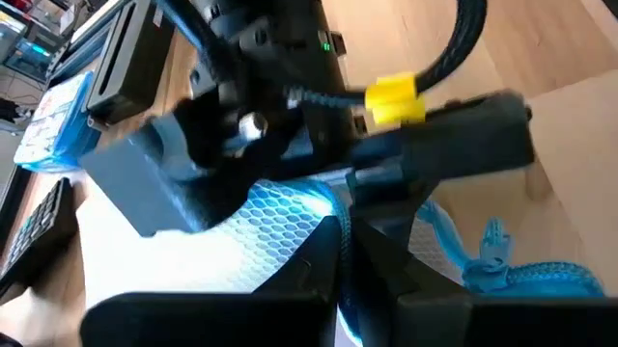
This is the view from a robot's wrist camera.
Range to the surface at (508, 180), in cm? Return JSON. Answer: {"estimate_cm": 15.5}
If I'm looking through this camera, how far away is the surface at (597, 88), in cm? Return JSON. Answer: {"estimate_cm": 14.9}
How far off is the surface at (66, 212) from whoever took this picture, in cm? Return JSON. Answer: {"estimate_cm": 37.4}
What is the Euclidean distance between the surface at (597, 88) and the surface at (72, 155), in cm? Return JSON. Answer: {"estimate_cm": 52.2}
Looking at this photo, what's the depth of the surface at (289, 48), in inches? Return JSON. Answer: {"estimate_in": 4.8}
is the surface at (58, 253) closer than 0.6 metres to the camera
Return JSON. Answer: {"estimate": true}
